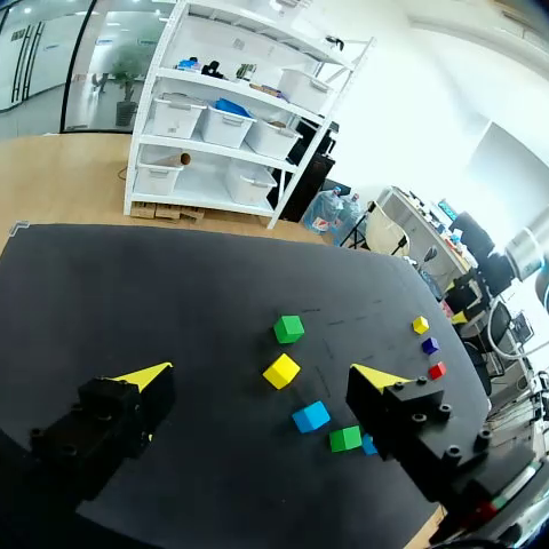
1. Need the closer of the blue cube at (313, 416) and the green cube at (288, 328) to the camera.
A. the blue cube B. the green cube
A.
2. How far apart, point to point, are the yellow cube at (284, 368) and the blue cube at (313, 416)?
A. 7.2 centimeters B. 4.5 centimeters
A.
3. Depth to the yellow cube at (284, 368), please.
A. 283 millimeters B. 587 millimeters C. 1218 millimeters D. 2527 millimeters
A.
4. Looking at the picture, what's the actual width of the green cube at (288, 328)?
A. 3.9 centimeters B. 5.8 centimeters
A.
